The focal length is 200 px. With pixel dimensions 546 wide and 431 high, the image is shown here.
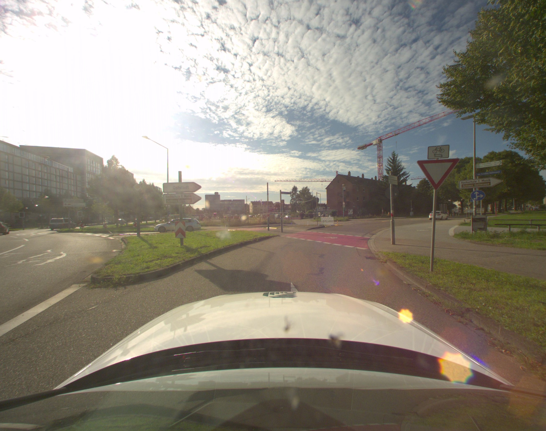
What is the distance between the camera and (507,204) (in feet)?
211

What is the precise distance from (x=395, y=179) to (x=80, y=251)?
15.4 m

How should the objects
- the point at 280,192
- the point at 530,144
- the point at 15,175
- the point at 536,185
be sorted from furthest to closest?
1. the point at 15,175
2. the point at 536,185
3. the point at 280,192
4. the point at 530,144

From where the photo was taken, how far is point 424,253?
22.2 ft

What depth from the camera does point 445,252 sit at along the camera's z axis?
746 centimetres

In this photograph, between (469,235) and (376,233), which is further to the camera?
(376,233)

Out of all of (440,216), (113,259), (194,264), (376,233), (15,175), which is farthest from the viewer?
(15,175)

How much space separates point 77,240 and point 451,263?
20585mm

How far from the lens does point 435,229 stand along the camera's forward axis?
16.2 meters

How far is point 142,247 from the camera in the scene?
9137 millimetres

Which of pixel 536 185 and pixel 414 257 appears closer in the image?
pixel 414 257

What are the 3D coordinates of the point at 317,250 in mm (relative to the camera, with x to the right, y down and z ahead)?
(1723, 1528, 8704)

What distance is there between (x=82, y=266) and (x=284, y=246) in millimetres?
7241

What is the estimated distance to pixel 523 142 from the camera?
997 cm

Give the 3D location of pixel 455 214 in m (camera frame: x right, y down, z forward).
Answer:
(42.19, 0.14, 48.36)

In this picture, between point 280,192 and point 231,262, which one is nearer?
point 231,262

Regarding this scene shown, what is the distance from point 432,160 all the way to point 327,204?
6172 centimetres

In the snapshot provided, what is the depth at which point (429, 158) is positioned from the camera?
5.00 meters

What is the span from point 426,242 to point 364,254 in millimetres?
4780

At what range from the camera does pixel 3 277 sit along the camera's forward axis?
531 centimetres

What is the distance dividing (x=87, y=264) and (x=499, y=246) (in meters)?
15.4

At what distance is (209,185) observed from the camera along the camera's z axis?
935cm

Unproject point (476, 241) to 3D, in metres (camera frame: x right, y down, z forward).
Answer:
(9.68, 1.28, 9.90)
